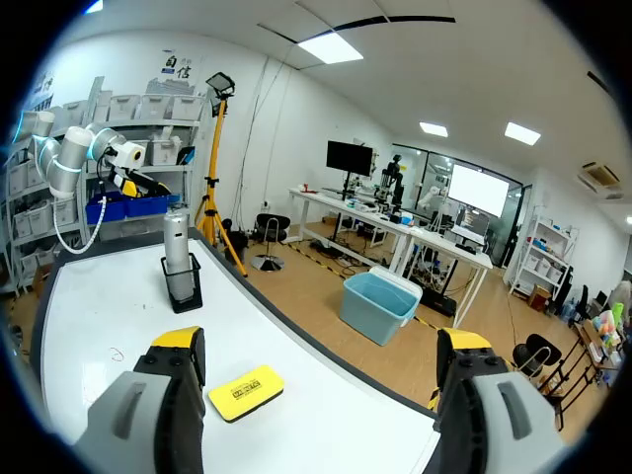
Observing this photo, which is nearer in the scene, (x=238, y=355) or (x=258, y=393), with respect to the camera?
(x=258, y=393)

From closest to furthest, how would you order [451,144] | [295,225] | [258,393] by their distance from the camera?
[258,393] → [295,225] → [451,144]

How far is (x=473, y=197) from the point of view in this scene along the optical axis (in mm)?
1572

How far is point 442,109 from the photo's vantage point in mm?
2545

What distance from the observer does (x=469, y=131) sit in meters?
2.909

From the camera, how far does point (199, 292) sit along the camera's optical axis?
14.76 inches

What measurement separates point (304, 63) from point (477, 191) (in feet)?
9.148

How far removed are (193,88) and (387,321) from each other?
275.7cm

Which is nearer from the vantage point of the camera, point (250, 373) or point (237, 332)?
point (250, 373)

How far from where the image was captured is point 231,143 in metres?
2.235

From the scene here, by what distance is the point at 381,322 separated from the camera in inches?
52.05

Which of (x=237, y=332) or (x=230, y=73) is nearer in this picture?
(x=237, y=332)

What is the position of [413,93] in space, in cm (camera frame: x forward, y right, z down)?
(243.2, 145.2, -234.6)

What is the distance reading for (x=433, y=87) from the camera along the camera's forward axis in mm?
2013

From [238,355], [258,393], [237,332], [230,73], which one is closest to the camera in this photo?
[258,393]

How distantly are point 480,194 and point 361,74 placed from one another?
2.363 metres

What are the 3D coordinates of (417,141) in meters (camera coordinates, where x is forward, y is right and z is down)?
(4.882, 2.673, -2.791)

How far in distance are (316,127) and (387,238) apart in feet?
8.282

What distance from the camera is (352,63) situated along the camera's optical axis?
6.713 ft

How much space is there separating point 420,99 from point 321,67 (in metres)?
1.660

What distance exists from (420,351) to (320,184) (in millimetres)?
3174

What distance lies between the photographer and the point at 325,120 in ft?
10.647

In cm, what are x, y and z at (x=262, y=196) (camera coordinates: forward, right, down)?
(290.4, -86.3, -66.8)
